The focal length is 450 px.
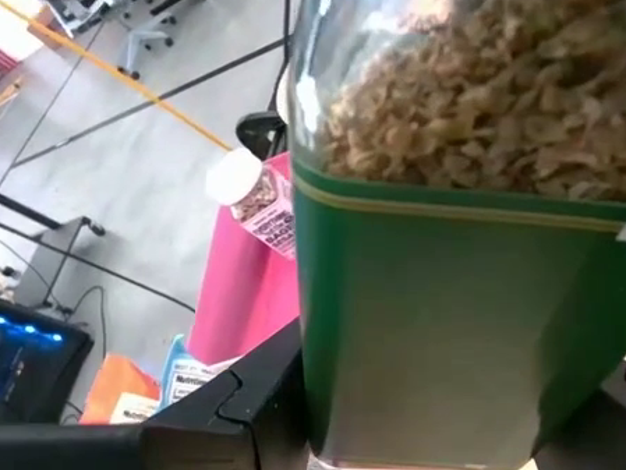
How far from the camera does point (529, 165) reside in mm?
41

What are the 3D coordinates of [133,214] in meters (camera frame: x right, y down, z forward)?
(-0.988, -0.115, 2.641)

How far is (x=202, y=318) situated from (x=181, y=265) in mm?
1809

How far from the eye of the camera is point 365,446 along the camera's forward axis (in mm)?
82

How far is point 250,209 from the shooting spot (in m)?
0.352

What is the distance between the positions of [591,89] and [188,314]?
6.442 ft

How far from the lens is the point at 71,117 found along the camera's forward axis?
417.0cm

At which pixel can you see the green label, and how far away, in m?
(336, 396), 0.071 m

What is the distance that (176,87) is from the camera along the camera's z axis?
125.50 inches

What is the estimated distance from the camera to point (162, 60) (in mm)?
3611

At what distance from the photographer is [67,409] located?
209.6 cm

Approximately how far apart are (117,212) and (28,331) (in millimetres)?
872

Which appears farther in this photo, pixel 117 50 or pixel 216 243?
pixel 117 50

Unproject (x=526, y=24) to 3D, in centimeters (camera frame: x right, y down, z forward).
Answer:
(1.8, -1.8, 3.7)

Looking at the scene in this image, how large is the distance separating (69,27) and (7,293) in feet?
6.811

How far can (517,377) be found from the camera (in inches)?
2.38

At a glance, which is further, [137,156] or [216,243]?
[137,156]

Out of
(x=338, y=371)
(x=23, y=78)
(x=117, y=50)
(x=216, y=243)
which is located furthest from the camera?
(x=23, y=78)

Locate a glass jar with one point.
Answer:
(474, 241)
